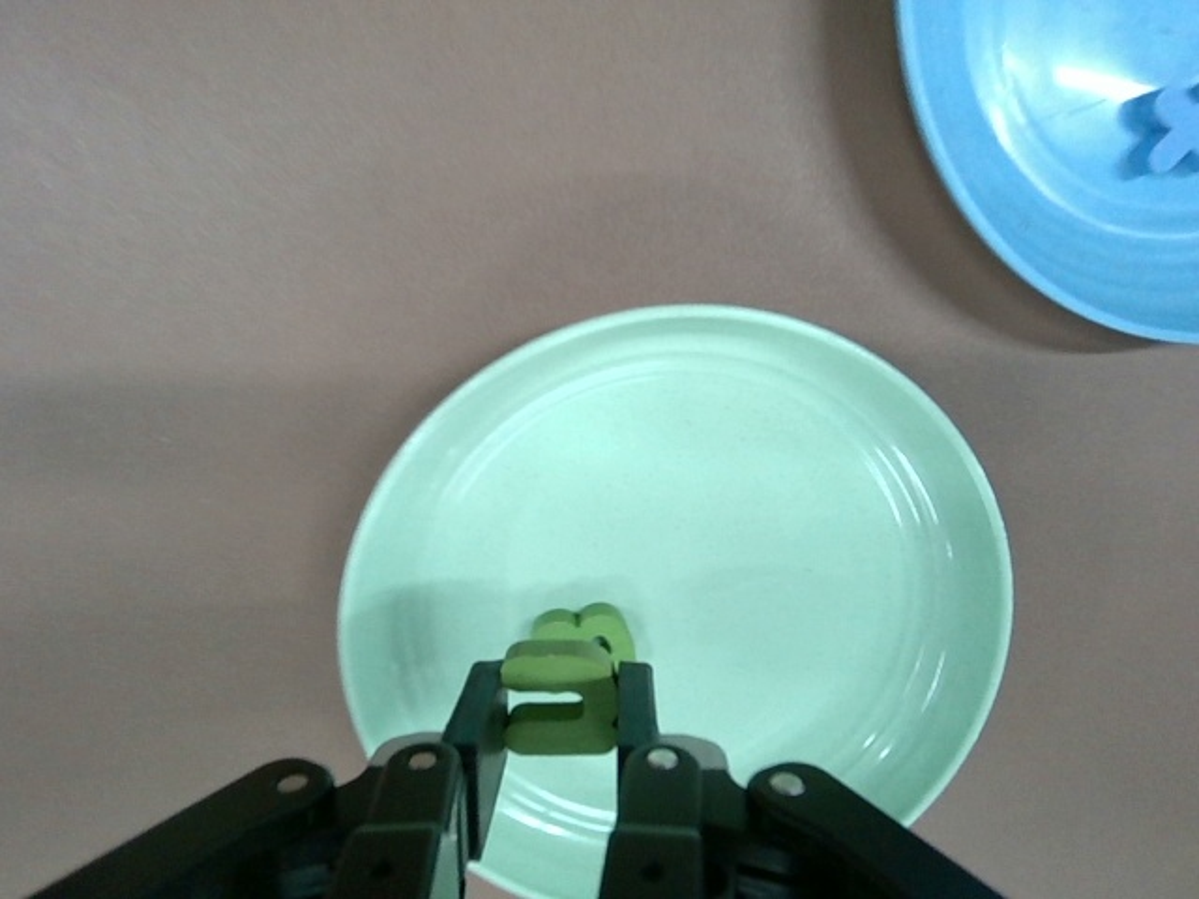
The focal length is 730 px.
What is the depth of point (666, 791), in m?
0.109
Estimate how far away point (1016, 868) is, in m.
0.272
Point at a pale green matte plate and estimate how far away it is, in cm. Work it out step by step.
Position in the image: (722, 472)
Opposite edges: (368, 506), (1011, 589)
Size in pixels = sqrt((1011 - 368)^2 + (589 - 506)^2) = 648 px
True size: about 18.5 cm
Distance from the camera = focal length * true size / size in pixels = 730 * 18.5 / 648 = 20.8 cm
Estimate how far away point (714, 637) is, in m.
0.238
